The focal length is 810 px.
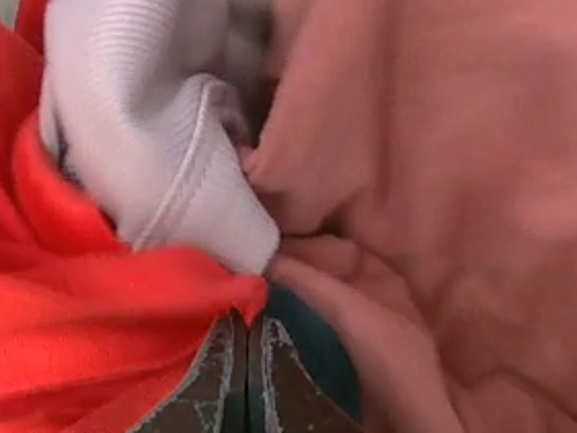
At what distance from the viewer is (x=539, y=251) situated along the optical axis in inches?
6.37

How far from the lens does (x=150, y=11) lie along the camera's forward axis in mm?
137

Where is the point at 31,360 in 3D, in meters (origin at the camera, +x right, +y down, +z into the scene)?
(-0.043, 0.024, 0.133)

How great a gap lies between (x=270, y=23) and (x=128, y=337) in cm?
7.0

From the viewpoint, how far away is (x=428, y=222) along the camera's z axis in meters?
0.167

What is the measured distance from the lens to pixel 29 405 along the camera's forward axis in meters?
0.136

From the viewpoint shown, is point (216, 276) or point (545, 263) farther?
point (545, 263)

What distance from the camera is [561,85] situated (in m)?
0.157

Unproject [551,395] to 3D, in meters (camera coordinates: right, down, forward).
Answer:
(0.054, 0.037, 0.167)

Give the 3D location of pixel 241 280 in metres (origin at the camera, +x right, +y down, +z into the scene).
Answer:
(-0.008, 0.011, 0.137)

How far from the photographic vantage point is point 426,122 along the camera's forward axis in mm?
163

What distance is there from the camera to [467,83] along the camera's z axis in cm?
16.1

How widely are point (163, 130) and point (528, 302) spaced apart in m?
0.082

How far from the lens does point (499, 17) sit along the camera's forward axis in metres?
0.157

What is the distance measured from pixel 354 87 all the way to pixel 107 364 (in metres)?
0.068

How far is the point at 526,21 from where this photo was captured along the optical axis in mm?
157

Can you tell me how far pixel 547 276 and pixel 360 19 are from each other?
0.063 m

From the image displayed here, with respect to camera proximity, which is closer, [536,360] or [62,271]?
[62,271]

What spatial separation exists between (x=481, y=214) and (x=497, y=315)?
0.070ft

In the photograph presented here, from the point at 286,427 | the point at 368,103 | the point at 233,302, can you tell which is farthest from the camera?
the point at 368,103

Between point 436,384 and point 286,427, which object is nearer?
point 286,427

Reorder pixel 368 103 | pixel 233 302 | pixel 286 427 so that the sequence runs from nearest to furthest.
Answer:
pixel 286 427, pixel 233 302, pixel 368 103
